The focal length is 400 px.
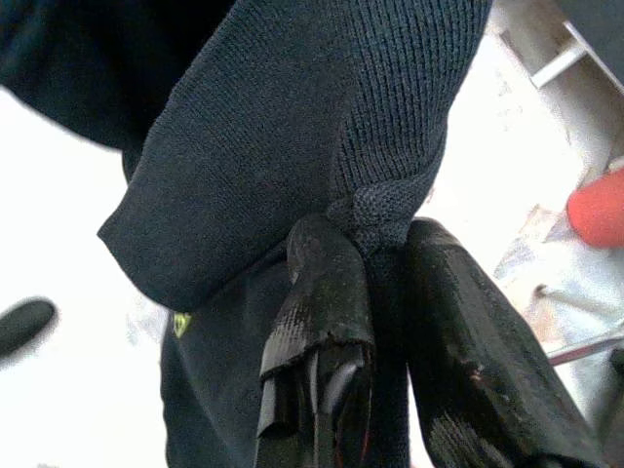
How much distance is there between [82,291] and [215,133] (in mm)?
664

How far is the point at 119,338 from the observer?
657 millimetres

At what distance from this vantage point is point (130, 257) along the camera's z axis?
0.161m

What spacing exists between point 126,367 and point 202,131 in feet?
2.149

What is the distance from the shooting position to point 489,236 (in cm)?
99.9

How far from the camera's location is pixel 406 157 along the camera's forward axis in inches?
3.15

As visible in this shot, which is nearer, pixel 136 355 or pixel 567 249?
pixel 136 355

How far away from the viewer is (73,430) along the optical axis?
23.82 inches

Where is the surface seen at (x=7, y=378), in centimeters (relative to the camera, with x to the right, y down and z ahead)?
(-46.0, 22.6, 59.2)

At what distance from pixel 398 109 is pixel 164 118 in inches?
2.99

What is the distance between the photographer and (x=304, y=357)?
2.29 inches

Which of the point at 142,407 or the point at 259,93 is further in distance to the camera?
the point at 142,407

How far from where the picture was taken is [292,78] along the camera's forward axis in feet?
0.322

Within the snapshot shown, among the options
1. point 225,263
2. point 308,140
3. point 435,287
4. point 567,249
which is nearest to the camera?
point 435,287

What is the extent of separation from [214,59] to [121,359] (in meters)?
0.673

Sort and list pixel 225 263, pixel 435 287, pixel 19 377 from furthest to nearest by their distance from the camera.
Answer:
1. pixel 19 377
2. pixel 225 263
3. pixel 435 287

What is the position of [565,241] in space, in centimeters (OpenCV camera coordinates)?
(71.1, 3.4, 110.2)

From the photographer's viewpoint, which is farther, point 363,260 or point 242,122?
point 242,122

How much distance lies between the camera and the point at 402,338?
0.239 ft

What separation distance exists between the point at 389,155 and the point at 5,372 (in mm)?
737

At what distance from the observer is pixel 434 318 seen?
0.203 feet

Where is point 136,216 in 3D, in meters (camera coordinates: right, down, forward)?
(-0.067, -0.005, 0.149)

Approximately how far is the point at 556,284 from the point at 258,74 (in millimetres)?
1160
